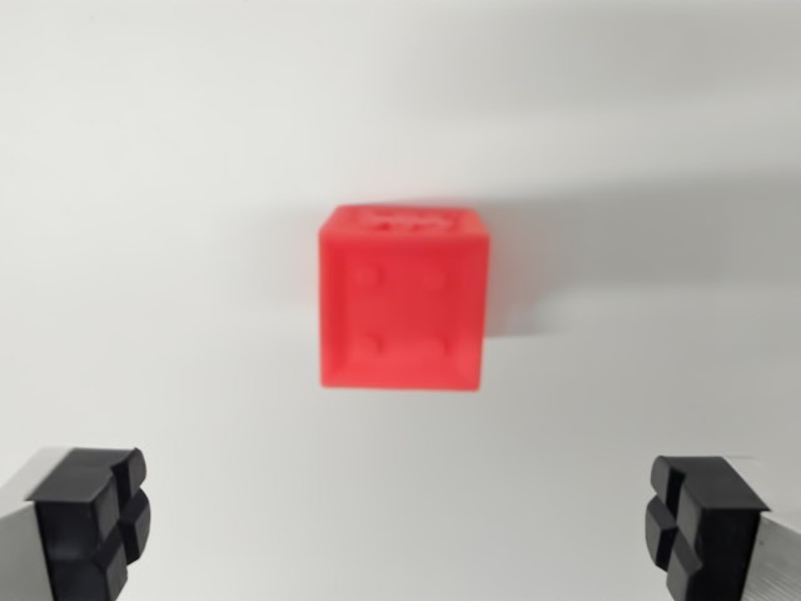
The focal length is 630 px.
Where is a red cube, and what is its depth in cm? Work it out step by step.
Pixel: (402, 268)
Edges: (320, 295), (484, 299)
Apparent span = √((484 - 320)² + (299 - 295)²) = 164 px
Physical span ≈ 5.3 cm
Distance from the camera = focal length × physical span / apparent span = 630 × 5.3 / 164 = 20.4 cm
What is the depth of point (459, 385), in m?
0.211
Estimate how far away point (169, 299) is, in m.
0.257
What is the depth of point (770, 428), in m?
0.270
